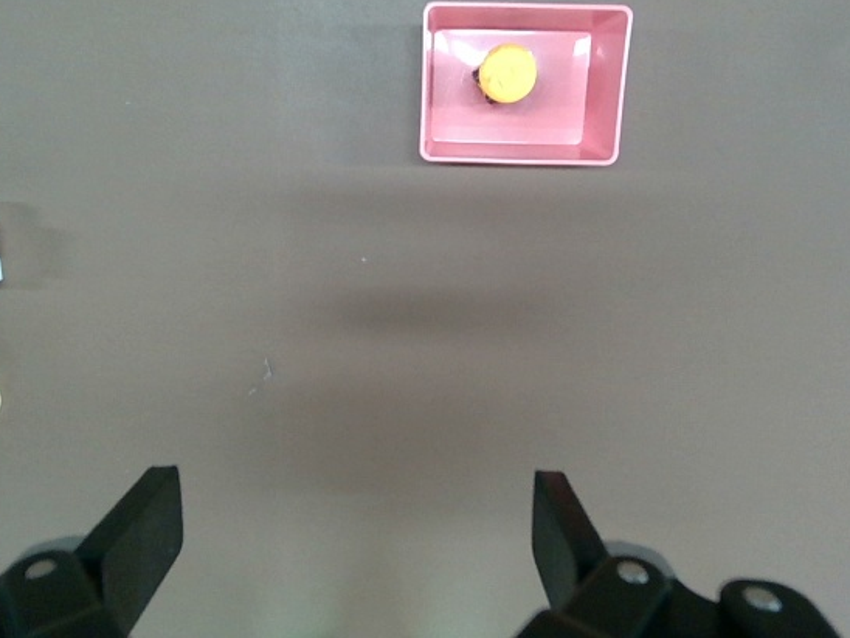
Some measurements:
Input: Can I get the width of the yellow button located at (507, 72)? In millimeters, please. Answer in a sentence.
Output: The breadth of the yellow button located at (507, 72) is about 39 mm.
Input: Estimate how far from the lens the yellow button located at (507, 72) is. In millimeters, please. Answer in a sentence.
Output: The depth of the yellow button located at (507, 72) is 410 mm.
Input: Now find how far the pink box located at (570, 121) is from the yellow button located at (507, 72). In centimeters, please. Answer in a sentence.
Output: The vector from the yellow button located at (507, 72) to the pink box located at (570, 121) has a length of 11.2 cm.
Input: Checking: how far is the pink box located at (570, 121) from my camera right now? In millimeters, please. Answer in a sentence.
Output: The estimated depth of the pink box located at (570, 121) from the camera is 499 mm.
